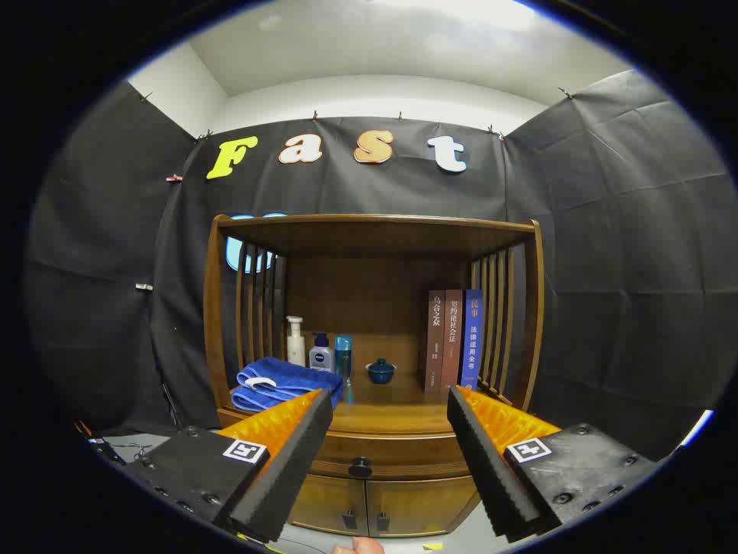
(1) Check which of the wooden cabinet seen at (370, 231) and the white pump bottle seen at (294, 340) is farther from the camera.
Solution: white pump bottle
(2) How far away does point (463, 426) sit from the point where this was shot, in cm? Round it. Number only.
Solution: 10
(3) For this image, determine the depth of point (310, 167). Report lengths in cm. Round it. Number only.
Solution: 110
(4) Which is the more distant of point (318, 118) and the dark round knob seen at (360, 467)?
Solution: point (318, 118)
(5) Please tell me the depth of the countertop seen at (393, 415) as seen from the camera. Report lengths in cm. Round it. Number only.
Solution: 39
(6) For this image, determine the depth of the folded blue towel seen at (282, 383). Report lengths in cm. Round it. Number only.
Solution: 41
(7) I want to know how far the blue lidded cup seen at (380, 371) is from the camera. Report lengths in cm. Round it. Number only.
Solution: 55
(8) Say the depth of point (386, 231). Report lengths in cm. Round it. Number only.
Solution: 41
